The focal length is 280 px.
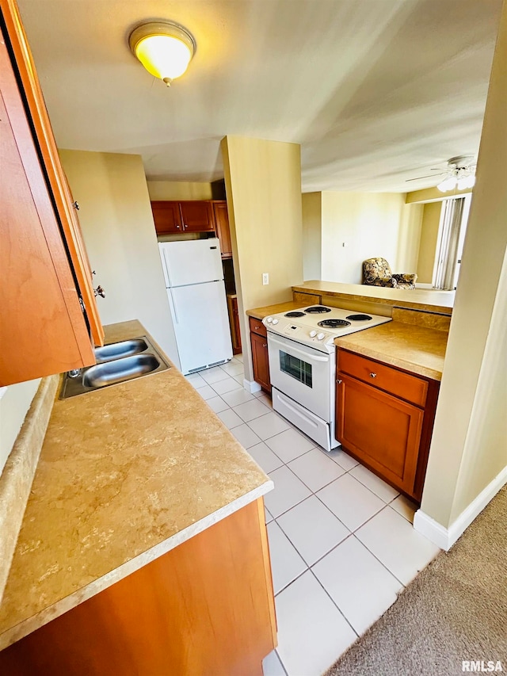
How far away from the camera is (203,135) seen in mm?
2172

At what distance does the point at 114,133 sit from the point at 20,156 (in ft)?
6.71

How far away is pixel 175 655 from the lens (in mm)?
716

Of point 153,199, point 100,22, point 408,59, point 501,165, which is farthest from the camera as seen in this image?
point 153,199

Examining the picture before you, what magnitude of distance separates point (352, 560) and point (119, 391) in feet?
4.53

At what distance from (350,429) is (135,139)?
2648 millimetres

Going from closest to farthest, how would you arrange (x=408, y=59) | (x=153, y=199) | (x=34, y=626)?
(x=34, y=626), (x=408, y=59), (x=153, y=199)

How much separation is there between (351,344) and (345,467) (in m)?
0.88

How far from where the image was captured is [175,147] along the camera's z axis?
2.35 m

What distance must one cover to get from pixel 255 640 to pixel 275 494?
861mm

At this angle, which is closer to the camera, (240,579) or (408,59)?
(240,579)

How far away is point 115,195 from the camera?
2.52 metres

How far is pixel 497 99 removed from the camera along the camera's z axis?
0.84 meters

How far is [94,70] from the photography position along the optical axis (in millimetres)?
1318

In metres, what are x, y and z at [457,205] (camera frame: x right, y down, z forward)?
(4.50, -2.92, 6.13)

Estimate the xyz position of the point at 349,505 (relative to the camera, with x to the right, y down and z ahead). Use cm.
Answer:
(56, 97, 161)

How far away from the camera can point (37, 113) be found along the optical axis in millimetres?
479

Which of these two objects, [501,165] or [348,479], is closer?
[501,165]

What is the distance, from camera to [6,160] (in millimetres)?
456

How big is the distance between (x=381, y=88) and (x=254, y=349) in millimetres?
2084

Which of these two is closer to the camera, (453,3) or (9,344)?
(9,344)

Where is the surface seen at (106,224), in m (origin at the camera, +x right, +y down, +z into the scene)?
(-1.34, -1.04, 2.54)

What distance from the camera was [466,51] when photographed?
1.39 metres
